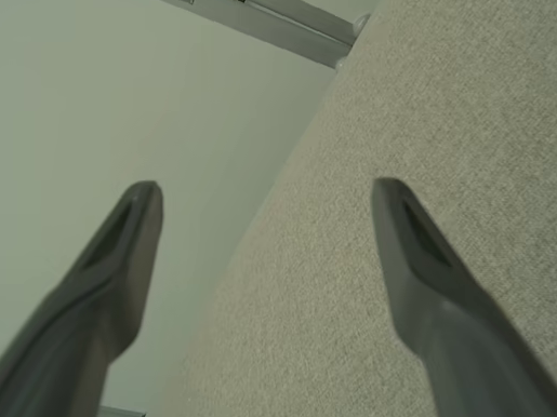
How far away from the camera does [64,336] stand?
0.071m

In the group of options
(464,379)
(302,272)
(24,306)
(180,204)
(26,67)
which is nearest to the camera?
(464,379)

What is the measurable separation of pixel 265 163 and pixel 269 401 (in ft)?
1.701

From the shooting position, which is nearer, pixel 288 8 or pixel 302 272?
pixel 302 272

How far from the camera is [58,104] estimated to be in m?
0.729

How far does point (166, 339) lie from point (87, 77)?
1.883ft

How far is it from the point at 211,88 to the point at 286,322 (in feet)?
1.535

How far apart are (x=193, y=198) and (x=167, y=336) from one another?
349mm

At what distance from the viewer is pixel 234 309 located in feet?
1.536

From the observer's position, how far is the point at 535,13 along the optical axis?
22.5cm

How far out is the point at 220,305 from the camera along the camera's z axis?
521 mm

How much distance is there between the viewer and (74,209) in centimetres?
84.3

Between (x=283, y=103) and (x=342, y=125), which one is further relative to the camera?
(x=283, y=103)

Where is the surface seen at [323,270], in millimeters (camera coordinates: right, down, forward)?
(28, 37, 333)

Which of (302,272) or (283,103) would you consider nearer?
(302,272)

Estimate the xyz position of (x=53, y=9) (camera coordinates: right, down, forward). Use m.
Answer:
(-0.290, -0.257, 0.649)

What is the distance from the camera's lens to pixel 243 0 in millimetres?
680

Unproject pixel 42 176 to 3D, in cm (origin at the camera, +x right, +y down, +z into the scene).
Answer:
(-36.2, -4.8, 80.0)

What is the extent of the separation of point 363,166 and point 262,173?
1.728 ft

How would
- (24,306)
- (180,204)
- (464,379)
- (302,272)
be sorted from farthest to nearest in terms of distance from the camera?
(24,306) → (180,204) → (302,272) → (464,379)

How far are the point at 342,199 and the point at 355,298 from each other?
0.232 feet

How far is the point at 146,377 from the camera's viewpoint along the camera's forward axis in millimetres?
1150

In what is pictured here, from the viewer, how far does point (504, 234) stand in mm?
212
